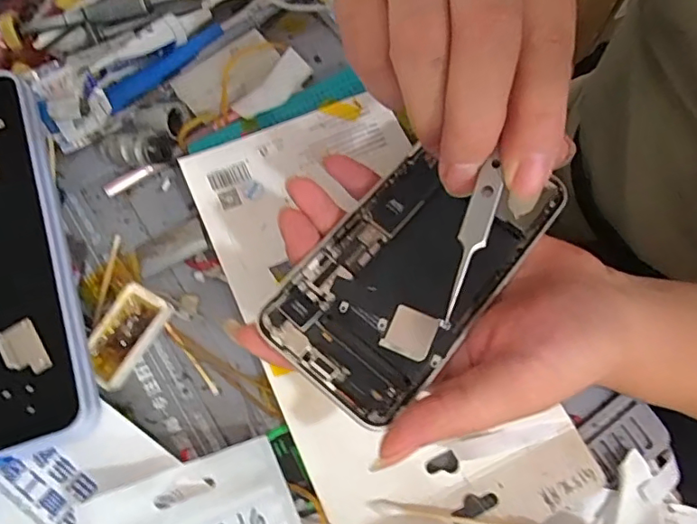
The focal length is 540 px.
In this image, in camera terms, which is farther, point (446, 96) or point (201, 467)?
point (201, 467)

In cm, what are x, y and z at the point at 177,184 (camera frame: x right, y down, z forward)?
(-9.5, -4.3, 29.9)

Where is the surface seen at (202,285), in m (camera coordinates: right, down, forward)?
(-0.076, 0.012, 0.278)

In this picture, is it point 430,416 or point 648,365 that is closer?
point 430,416

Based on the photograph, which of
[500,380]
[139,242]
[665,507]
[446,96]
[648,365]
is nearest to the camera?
[446,96]

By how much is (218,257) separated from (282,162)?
0.207 feet

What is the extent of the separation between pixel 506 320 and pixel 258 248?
0.130 metres

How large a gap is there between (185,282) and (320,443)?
10.8cm

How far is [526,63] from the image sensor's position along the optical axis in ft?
0.556

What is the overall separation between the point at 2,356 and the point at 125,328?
5.2cm

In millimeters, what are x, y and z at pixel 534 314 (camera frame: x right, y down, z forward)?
(73, 21, 210)

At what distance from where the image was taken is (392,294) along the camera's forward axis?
229 millimetres

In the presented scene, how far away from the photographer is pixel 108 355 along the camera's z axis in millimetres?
258

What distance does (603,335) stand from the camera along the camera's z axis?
206 millimetres

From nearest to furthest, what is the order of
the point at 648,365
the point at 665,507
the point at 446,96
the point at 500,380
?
the point at 446,96 → the point at 500,380 → the point at 648,365 → the point at 665,507

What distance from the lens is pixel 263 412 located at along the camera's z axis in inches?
10.20

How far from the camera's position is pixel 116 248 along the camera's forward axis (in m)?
0.286

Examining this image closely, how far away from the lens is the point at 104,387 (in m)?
0.247

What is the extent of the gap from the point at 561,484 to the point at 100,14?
348 millimetres

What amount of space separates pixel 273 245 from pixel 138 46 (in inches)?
5.35

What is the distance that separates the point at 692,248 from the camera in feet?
1.164

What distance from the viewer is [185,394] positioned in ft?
0.862

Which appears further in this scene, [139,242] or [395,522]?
[139,242]
